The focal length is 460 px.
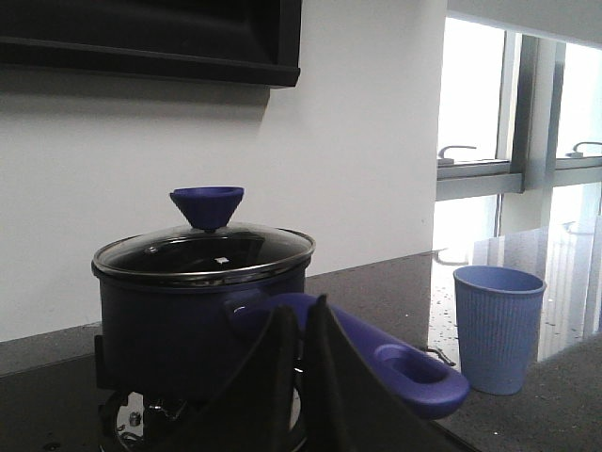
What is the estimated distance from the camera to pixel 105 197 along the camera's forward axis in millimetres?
570

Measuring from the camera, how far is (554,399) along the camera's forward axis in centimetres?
44.1

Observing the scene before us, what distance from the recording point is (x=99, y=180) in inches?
22.15

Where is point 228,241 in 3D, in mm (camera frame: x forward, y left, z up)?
(351, 56, -26)

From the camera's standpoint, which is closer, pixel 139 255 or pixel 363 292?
pixel 139 255

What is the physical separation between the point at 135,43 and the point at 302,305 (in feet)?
1.323

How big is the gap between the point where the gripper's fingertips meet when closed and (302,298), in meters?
0.135

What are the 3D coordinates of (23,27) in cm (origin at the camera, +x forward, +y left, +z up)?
(45.2, 26.9, 17.3)

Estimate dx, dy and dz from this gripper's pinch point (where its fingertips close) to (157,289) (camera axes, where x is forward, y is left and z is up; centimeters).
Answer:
(17.6, 9.0, -1.9)

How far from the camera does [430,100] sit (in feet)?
2.860

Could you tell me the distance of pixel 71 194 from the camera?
1.800 feet

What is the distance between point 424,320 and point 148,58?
1.536ft

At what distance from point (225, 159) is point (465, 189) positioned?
113.1 cm

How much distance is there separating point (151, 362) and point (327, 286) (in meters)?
0.441

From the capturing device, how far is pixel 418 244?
3.031 ft

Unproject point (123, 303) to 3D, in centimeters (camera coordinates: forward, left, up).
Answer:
(30.5, 11.6, -6.3)

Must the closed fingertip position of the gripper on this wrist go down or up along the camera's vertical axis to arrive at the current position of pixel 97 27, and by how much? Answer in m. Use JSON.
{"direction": "up", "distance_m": 0.222}

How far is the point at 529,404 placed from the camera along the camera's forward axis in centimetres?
43.1

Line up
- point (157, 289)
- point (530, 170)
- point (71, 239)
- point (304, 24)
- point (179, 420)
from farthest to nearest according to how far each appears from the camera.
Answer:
point (530, 170), point (304, 24), point (71, 239), point (179, 420), point (157, 289)

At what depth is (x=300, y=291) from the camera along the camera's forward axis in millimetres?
356

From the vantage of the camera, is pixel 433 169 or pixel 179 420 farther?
pixel 433 169

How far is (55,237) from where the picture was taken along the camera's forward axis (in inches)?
21.50

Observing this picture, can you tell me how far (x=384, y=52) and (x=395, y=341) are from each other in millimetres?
694

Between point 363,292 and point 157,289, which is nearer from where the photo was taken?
point 157,289

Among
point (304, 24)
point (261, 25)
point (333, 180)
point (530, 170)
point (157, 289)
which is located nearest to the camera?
point (157, 289)

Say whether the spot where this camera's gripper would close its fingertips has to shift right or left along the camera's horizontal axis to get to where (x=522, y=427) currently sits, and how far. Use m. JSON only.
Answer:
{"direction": "right", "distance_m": 0.188}

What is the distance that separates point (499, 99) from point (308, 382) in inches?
71.19
